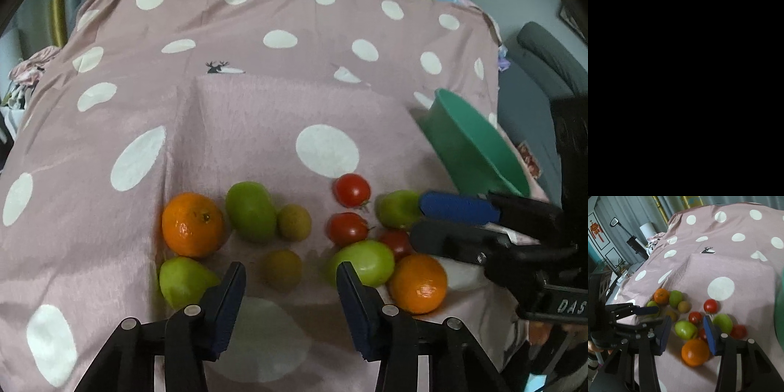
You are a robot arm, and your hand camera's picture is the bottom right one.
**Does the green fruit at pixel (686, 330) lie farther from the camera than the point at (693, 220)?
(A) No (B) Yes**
A

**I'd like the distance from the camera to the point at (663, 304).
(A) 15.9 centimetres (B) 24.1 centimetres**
B

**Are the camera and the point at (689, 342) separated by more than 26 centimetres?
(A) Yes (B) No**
B

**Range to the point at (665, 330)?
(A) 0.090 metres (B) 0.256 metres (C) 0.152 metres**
A

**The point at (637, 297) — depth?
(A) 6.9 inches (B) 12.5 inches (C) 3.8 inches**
B

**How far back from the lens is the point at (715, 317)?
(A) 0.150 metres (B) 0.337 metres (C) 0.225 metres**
A

